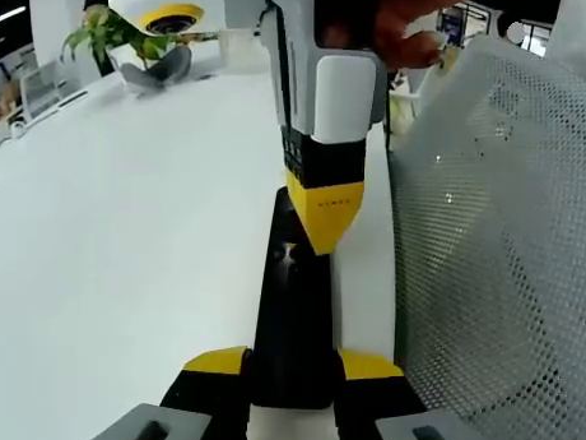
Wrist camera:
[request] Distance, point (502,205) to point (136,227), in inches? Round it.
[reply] They're about 10 in apart.
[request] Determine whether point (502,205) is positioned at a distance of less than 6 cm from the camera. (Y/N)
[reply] N
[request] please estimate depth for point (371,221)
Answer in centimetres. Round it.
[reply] Depth: 19 cm.
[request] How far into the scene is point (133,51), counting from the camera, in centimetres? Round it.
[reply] It's 46 cm away.
